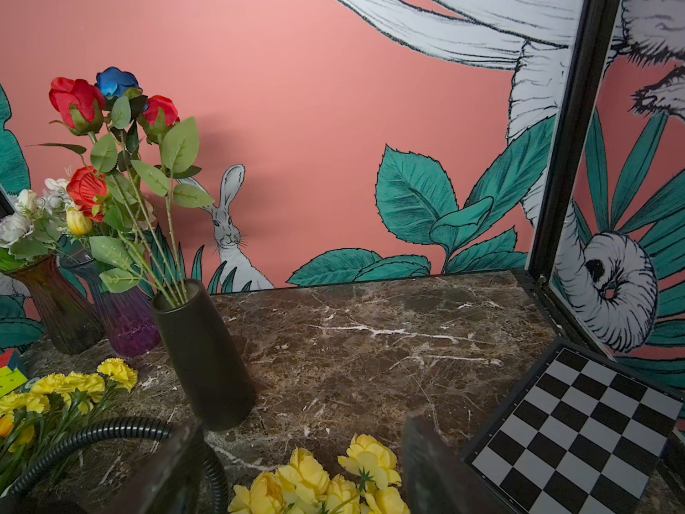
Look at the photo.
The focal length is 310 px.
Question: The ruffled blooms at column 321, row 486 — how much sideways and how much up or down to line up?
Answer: Right by 2.2 centimeters and down by 27.0 centimeters

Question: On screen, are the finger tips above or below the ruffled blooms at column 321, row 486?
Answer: Above

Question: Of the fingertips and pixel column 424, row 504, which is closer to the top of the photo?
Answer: The fingertips

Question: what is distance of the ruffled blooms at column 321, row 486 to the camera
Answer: 33.3 centimeters

